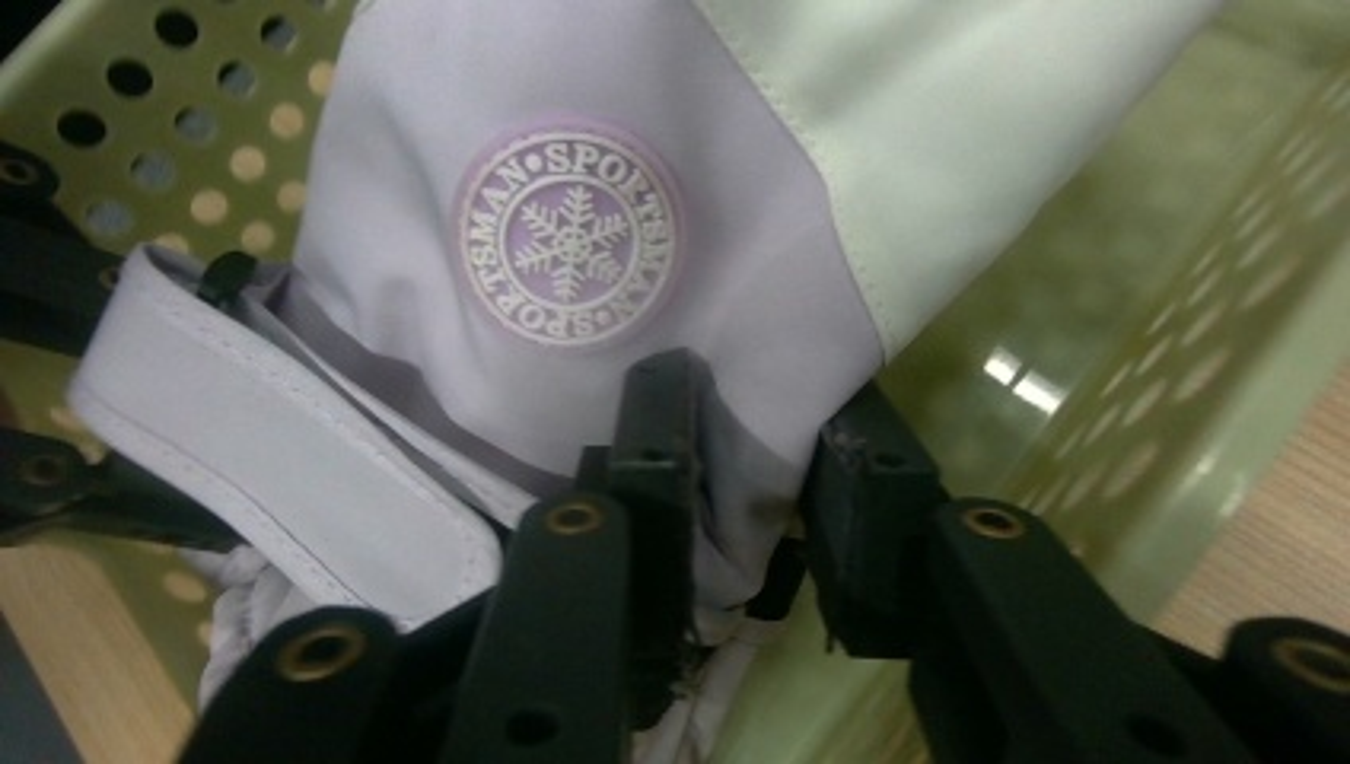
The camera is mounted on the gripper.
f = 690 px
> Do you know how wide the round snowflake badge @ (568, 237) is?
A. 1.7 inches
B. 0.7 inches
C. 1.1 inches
C
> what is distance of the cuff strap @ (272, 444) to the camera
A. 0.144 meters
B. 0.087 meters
B
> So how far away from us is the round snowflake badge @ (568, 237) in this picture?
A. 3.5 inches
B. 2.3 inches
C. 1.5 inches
A
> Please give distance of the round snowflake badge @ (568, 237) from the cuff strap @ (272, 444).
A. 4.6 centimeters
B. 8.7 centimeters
A
